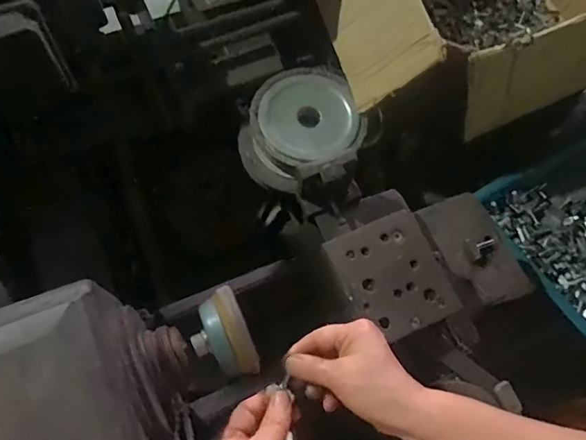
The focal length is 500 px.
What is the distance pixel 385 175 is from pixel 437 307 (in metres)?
0.359

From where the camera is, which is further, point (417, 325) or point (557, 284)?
point (557, 284)

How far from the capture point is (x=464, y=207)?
0.582m

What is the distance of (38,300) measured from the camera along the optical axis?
1.186 ft

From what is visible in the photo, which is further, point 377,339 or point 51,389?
point 377,339

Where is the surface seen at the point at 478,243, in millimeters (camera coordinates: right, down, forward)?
(216, 28, 575)

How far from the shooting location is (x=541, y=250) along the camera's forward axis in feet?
2.355

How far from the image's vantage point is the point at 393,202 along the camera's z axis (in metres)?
0.556

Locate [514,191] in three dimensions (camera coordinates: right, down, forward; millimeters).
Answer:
(335, -43, 751)

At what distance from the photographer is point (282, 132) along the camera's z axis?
2.242 ft

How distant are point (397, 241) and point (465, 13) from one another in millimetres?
496

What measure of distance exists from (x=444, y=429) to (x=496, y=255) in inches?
10.77

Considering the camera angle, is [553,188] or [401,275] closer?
[401,275]

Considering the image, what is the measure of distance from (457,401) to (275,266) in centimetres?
24.7

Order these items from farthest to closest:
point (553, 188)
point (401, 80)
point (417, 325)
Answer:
point (553, 188) > point (401, 80) > point (417, 325)

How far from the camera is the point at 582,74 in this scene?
0.767 m

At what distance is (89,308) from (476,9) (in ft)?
2.409

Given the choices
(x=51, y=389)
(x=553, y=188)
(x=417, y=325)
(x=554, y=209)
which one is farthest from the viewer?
(x=553, y=188)

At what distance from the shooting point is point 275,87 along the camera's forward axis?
71.0cm

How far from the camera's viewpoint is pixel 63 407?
12.73 inches

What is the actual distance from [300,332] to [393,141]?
353 millimetres

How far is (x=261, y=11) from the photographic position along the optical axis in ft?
2.633

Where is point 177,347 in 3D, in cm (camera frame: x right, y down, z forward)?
(-9.4, 10.3, 40.3)
